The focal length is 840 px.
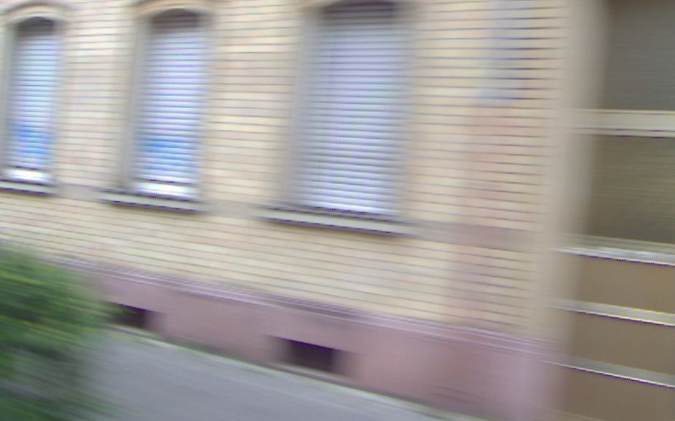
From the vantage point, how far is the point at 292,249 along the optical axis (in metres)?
7.86

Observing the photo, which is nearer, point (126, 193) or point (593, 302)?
point (593, 302)

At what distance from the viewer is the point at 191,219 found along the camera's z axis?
8707mm

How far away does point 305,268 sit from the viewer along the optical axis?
777 centimetres

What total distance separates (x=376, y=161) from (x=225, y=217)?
1724mm

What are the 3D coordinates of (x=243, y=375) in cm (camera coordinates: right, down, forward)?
(-81, 140, 749)

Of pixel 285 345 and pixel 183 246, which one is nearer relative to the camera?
pixel 285 345

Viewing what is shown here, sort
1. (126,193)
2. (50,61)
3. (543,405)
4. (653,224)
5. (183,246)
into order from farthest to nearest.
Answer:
(50,61) > (126,193) > (183,246) > (543,405) > (653,224)

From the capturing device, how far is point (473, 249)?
6.49 metres

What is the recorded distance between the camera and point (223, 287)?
27.3 feet

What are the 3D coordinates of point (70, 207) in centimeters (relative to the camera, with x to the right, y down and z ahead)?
(-296, -2, 992)

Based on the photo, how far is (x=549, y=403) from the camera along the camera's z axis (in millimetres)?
6382

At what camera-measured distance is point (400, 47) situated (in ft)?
24.8

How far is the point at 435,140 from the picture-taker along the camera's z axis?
7.02 m

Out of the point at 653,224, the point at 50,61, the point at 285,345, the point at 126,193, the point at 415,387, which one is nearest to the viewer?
the point at 653,224

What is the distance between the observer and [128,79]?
9.47 m

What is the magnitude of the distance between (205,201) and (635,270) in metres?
4.34

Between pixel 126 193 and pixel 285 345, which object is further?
pixel 126 193

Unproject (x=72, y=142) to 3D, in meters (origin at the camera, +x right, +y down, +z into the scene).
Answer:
(-2.94, -0.72, 9.98)

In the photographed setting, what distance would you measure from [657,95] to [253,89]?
3917mm

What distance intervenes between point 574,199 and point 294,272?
8.89ft

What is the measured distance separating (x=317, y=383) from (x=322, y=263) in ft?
3.35

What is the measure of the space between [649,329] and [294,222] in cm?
332
